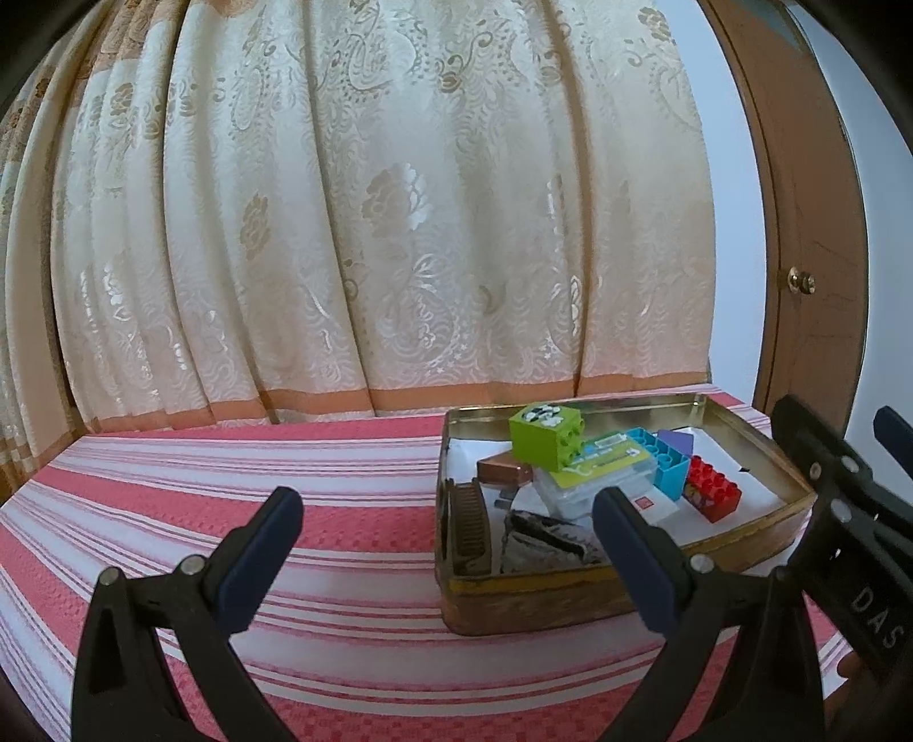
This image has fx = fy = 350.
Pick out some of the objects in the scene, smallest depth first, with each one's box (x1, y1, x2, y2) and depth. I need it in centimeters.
brown tray: [435, 394, 815, 635]; 14.6 cm
red toy block: [684, 456, 741, 523]; 19.7 cm
clear plastic box: [533, 433, 657, 521]; 19.9 cm
blue toy block: [626, 428, 690, 501]; 20.8 cm
green toy block: [509, 404, 584, 471]; 21.3 cm
purple block: [657, 430, 693, 457]; 27.9 cm

